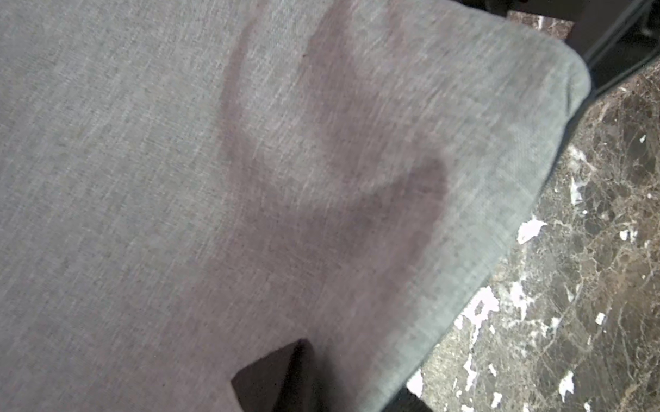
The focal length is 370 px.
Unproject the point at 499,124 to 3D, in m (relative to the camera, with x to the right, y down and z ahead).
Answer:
(0.037, -0.017, 0.081)

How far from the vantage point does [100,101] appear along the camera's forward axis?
15.5cm

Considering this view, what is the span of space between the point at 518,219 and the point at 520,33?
0.130ft

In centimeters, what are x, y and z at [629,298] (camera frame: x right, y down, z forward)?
(23.3, 6.8, 28.3)

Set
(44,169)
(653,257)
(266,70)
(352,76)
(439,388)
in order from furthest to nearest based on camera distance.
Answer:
(653,257) > (439,388) > (44,169) > (266,70) > (352,76)

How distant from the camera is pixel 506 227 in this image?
0.079 metres

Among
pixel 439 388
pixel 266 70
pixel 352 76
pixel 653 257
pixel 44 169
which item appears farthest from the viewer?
pixel 653 257

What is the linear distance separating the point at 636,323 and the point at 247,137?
1.068 ft

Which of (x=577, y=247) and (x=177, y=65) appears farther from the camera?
(x=577, y=247)

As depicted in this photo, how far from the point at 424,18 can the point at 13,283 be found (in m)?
0.175

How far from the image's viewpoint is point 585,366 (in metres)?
0.272

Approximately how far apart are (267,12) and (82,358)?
0.138 metres

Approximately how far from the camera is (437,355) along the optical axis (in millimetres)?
258

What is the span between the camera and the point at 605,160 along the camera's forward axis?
0.293 metres

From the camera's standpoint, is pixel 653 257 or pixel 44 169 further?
pixel 653 257

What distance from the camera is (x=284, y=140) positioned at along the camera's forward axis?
0.123m

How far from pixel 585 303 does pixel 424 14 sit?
10.72 inches

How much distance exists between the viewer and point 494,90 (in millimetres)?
83

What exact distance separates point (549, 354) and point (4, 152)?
34.7 centimetres

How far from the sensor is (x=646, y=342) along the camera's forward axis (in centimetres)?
28.0

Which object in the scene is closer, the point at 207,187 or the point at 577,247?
the point at 207,187

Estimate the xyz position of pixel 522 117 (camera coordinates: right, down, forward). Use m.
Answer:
(0.041, -0.018, 0.080)

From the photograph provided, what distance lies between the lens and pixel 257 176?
0.126 m
